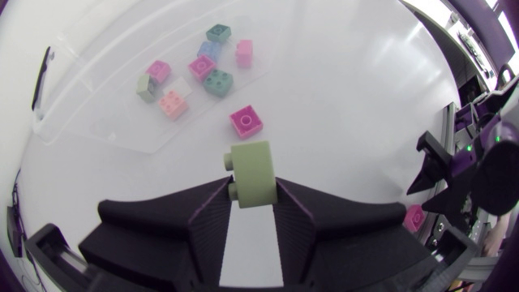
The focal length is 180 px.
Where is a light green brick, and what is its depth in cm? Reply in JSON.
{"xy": [251, 173], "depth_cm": 9.0}
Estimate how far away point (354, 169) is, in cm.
22.4
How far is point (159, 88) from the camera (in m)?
0.148
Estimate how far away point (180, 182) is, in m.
0.222
